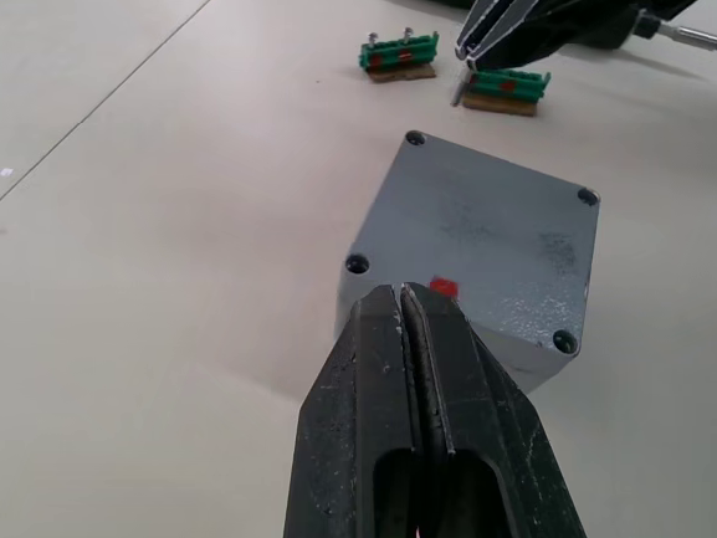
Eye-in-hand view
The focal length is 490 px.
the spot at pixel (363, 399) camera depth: 0.063 meters
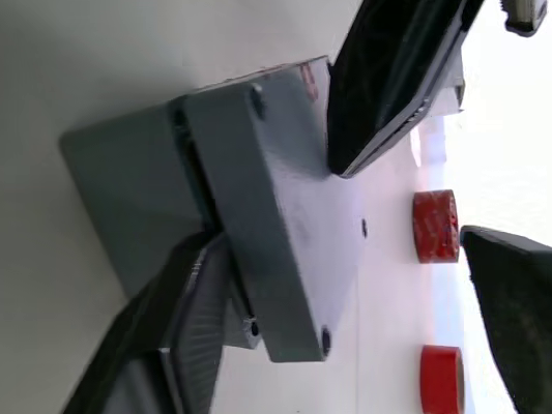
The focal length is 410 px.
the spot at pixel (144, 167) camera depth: 0.093 meters
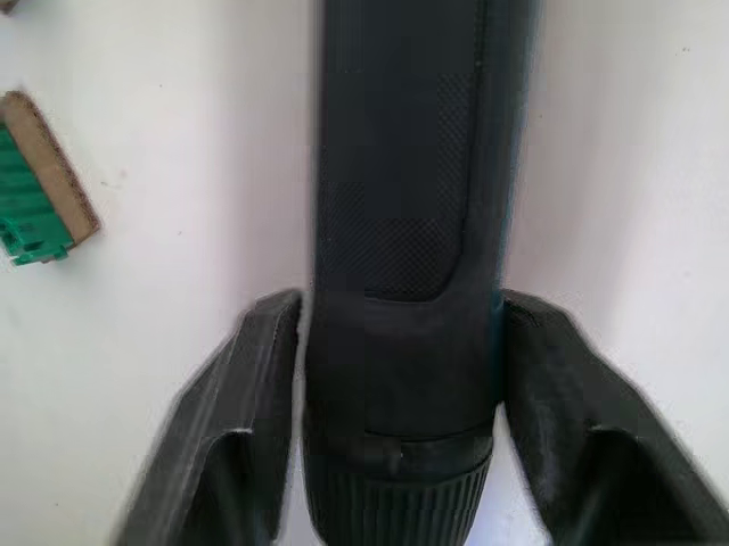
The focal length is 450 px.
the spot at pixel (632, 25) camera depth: 0.087 meters
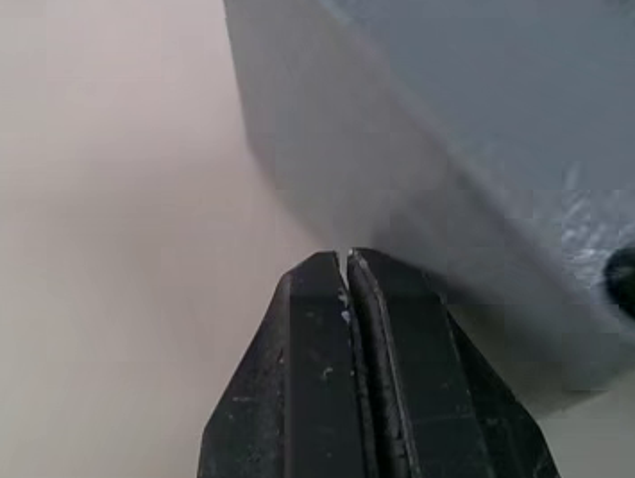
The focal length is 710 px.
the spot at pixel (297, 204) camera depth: 0.115 meters
